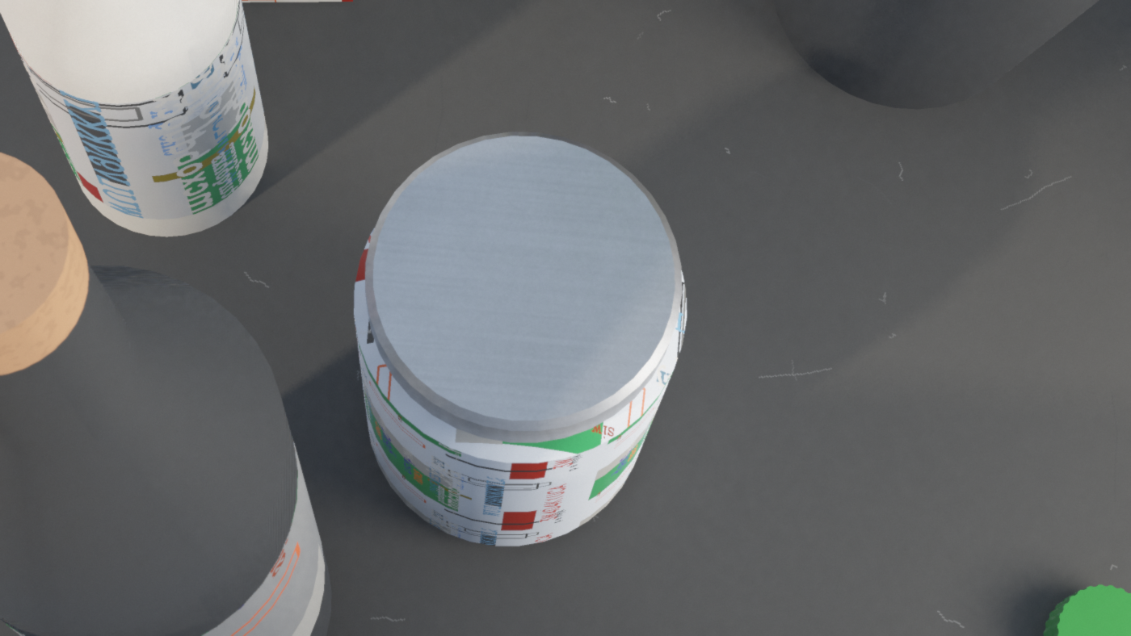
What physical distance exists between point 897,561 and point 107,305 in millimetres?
327

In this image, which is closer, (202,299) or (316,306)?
(202,299)

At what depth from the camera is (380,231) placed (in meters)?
0.467

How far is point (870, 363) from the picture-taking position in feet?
1.968

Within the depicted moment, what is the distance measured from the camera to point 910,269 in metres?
0.611

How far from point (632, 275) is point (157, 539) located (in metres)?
0.151

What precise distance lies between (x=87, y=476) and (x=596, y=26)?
1.080 ft

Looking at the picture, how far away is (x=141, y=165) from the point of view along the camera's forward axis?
1.784 feet

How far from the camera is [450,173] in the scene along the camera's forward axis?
47.3 cm

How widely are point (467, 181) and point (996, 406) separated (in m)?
0.211

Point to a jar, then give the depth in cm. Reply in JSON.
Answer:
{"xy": [516, 334], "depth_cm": 46.1}

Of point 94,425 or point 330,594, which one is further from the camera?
point 330,594

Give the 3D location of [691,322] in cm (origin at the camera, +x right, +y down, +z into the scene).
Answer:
(3.9, 0.1, 60.0)

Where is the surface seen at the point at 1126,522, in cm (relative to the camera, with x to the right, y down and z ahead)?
(17.1, 6.3, 58.9)

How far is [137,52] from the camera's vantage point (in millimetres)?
485

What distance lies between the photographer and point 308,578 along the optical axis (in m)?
0.478

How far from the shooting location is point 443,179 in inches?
18.60

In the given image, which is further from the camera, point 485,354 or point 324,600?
point 324,600
